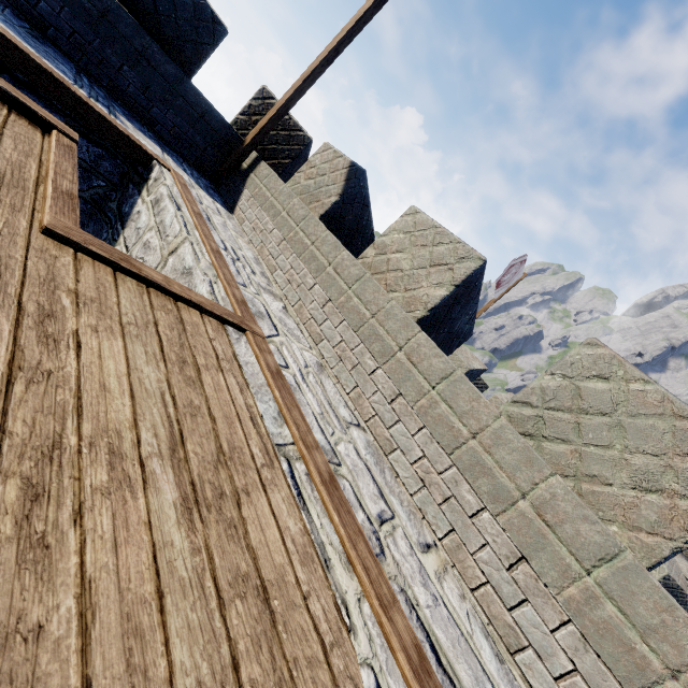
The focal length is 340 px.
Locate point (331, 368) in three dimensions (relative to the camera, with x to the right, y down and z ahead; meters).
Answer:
(-0.13, 0.26, 3.74)

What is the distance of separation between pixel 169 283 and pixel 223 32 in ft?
18.7

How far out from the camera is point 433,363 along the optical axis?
3.15 meters

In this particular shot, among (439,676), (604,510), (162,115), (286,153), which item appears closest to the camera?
(439,676)

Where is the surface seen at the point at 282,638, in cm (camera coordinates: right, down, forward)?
(-20, 96, 112)

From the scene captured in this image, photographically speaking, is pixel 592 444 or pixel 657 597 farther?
pixel 592 444

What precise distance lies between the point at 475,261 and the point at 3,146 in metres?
3.69

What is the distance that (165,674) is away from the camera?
823 millimetres

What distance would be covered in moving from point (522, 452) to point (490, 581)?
3.01 feet

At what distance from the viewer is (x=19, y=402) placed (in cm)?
101

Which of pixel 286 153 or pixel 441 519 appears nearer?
pixel 441 519

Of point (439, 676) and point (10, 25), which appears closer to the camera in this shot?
point (439, 676)

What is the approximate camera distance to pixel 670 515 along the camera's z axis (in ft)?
7.39

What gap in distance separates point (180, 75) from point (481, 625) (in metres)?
7.62

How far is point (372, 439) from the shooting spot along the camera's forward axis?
3.21 meters

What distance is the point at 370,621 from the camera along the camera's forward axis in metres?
1.48

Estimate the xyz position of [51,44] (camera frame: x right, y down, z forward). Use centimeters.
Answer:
(-388, -396, 455)

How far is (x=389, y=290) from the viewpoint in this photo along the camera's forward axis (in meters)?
4.04

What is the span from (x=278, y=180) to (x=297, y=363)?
12.5ft

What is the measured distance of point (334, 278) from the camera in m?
4.17

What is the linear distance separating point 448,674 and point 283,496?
1.16 m

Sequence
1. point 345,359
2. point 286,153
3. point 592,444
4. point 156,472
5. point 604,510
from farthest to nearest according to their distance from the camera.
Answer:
point 286,153 → point 345,359 → point 592,444 → point 604,510 → point 156,472

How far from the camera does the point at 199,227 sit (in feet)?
12.1
